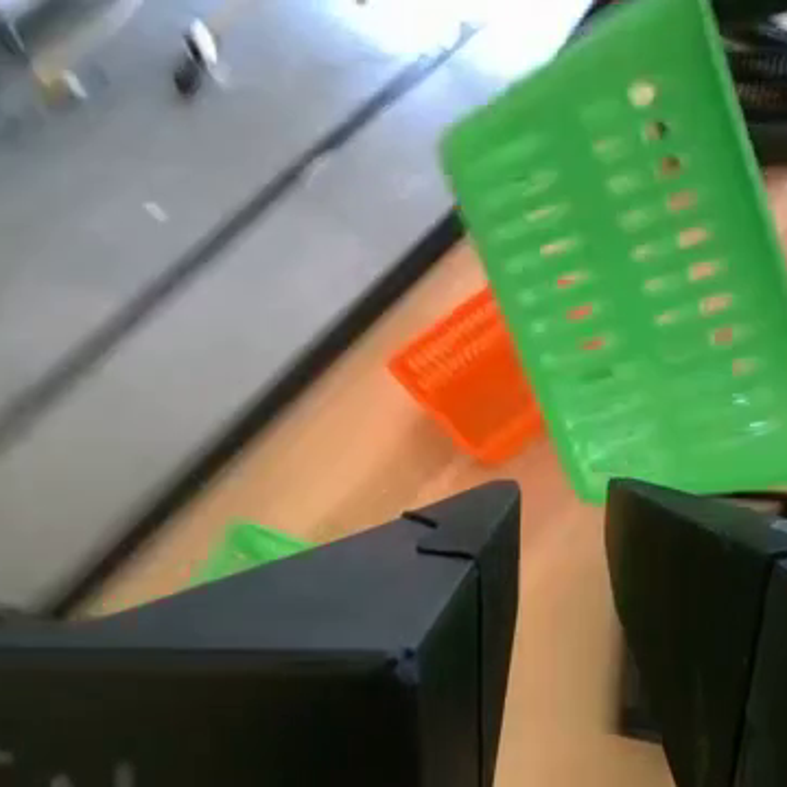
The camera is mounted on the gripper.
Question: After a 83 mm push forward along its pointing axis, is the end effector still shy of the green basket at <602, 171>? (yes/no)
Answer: No.

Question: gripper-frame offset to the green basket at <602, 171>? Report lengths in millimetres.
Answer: right: 12, up: 50, forward: 56

